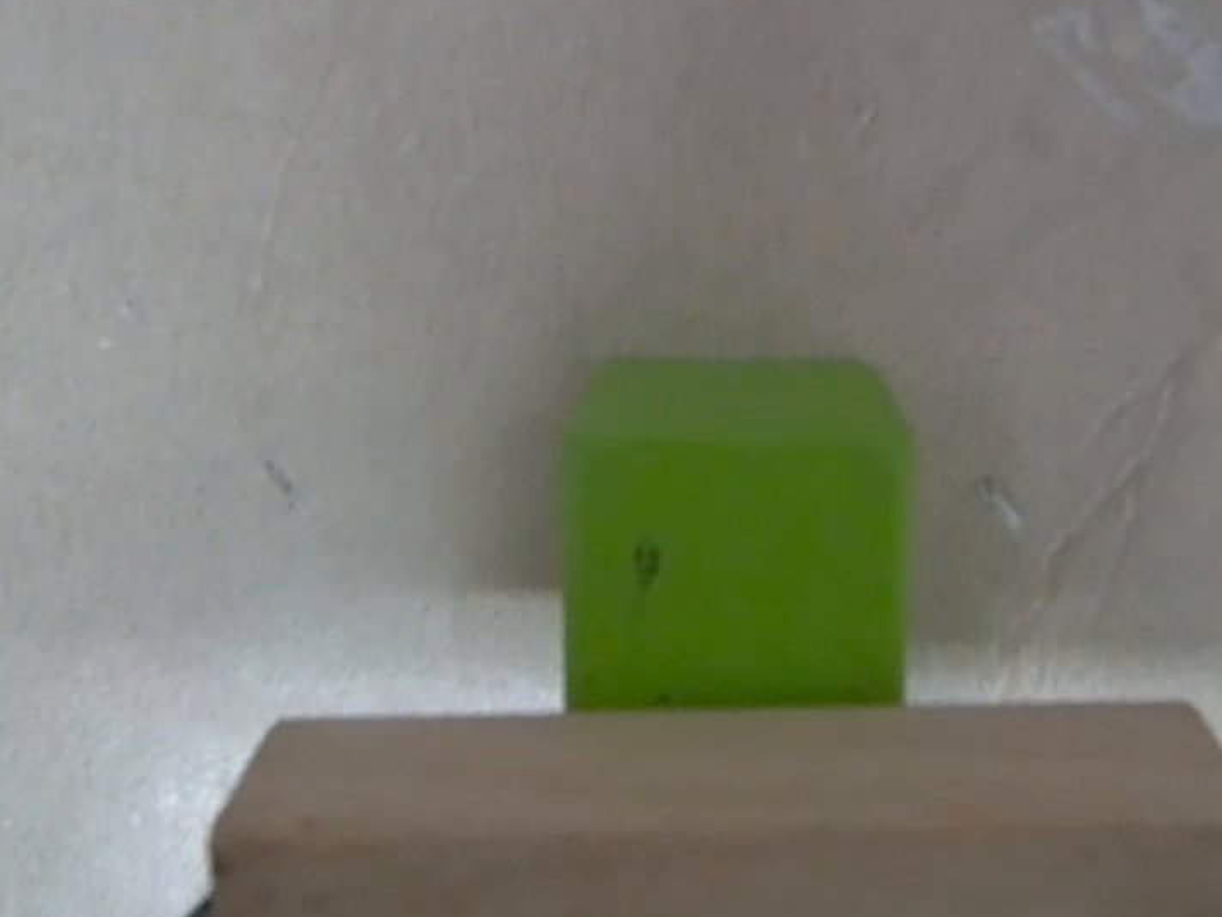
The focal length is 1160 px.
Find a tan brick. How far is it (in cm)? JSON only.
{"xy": [735, 909], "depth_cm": 8.0}
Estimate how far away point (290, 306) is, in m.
0.12
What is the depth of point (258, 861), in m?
0.08
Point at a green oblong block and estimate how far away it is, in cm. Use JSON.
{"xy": [735, 543], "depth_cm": 9.7}
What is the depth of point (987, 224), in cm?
12.3
